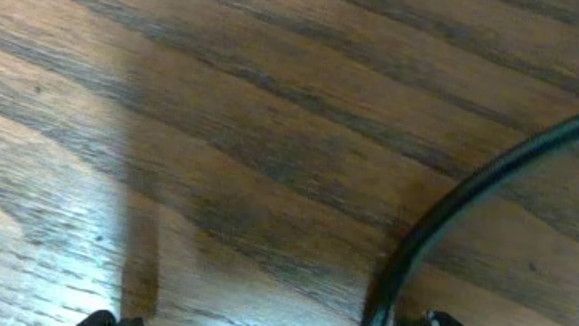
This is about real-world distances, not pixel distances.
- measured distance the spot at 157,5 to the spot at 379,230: 5.7 centimetres
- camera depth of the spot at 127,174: 9.5 centimetres
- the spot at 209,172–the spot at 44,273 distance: 3.8 centimetres
